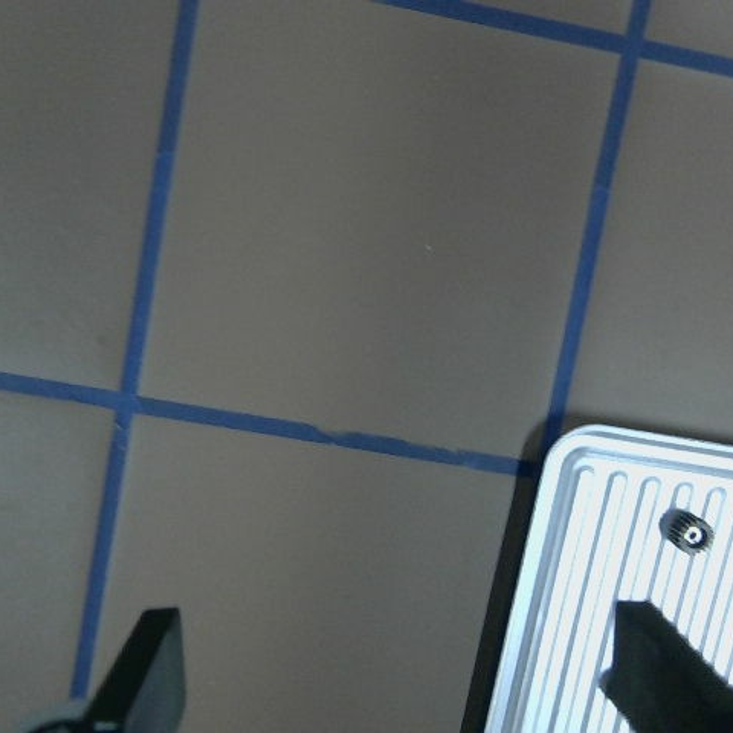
How far is the gear from the fingertips along the camera's axes (x right, y up, z backward)? Express x, y, z in centimeters as the signed offset from the fingertips to it.
=> [18.9, -3.6, -25.0]
